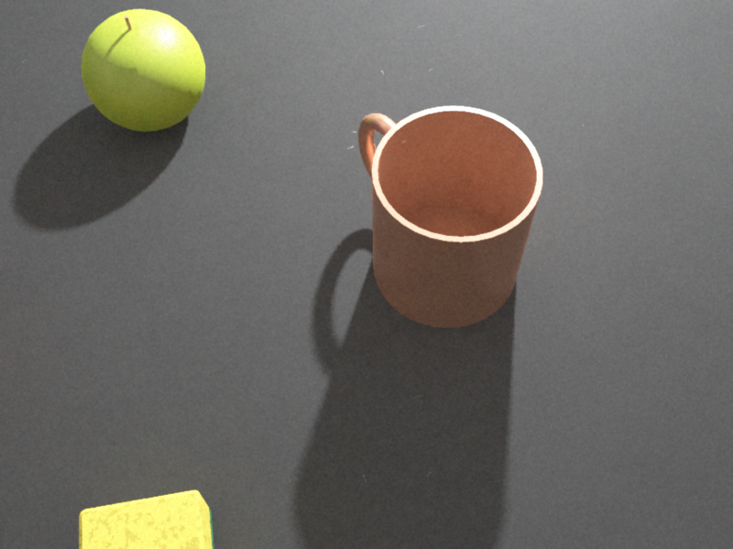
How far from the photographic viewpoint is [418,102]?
59.6cm

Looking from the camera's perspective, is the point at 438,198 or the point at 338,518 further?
the point at 438,198

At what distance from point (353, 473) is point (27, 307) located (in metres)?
0.227

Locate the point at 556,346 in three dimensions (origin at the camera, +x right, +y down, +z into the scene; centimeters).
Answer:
(11.3, 4.3, 49.7)

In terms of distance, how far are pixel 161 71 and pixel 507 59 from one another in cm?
25.1

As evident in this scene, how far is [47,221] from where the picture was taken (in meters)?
0.548

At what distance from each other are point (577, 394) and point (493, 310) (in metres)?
0.070

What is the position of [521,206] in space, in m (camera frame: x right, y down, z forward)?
(0.091, -0.040, 0.486)

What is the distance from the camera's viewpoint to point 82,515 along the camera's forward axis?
41.4 cm

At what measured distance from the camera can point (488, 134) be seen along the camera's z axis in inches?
18.74

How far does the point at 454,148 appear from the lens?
49.5 cm

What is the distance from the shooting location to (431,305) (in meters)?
0.483

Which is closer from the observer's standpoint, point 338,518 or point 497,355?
point 338,518

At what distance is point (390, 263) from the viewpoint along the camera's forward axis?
0.472 m

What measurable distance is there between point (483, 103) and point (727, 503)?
1.005 feet

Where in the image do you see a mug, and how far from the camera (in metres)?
(449, 196), 0.536 metres

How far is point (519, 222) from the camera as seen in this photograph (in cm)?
42.8

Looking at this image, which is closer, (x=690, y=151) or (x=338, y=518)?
(x=338, y=518)
